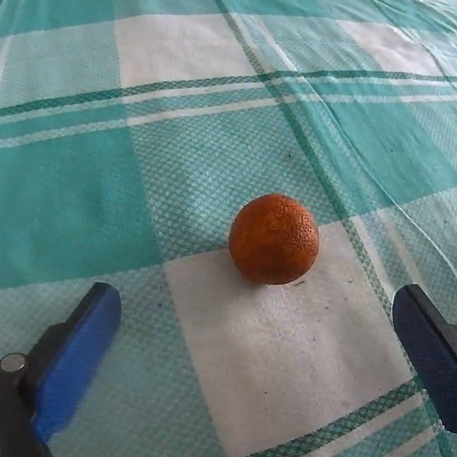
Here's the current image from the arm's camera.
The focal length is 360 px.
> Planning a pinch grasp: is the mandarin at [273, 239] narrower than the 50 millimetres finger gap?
Yes
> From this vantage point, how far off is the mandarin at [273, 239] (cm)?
11.5
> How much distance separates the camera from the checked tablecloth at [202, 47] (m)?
0.208
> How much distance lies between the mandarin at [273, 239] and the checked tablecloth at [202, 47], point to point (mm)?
144
